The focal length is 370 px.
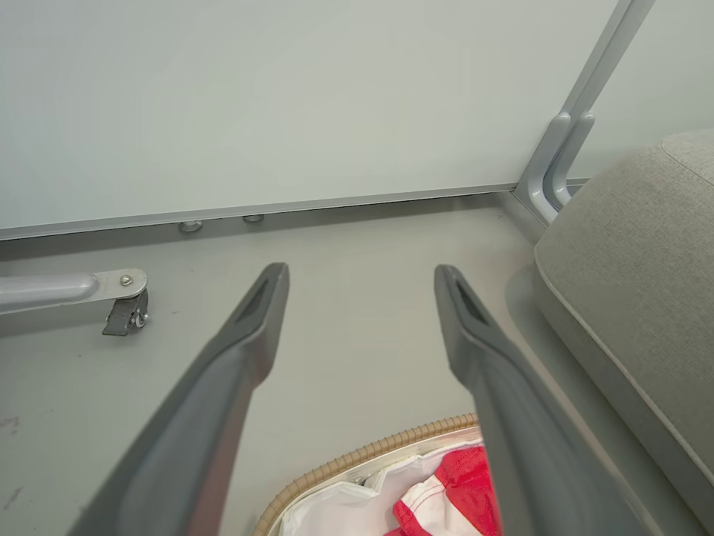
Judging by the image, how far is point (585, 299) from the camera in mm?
463

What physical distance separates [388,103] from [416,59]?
0.221 ft

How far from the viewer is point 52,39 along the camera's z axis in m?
0.332

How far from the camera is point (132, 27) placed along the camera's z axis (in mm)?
350

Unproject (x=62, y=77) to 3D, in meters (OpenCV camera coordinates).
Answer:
(-0.313, -0.203, 0.359)

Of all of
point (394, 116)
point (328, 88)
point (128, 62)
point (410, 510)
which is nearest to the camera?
point (410, 510)

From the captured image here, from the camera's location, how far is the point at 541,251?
529 millimetres

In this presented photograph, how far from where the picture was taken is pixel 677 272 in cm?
36.2

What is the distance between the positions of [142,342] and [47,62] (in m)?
0.339

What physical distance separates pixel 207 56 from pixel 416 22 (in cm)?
25.9

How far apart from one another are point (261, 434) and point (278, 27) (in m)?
0.471

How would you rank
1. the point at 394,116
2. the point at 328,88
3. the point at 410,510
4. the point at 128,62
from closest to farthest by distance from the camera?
the point at 410,510 < the point at 128,62 < the point at 328,88 < the point at 394,116

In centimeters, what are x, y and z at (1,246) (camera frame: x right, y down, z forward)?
(-55.0, -3.2, 52.9)

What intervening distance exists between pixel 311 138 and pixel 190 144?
16.3 cm

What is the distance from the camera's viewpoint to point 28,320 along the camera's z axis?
46.5 cm

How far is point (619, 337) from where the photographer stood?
42.9 cm

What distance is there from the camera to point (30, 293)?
398 mm

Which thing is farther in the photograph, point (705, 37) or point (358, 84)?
point (705, 37)

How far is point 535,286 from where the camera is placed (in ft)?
1.807

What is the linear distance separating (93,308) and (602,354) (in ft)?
2.232

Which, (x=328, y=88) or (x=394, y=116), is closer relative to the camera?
(x=328, y=88)

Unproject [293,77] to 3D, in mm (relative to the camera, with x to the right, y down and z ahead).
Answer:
(-79, -240, 444)

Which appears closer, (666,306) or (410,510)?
(410,510)
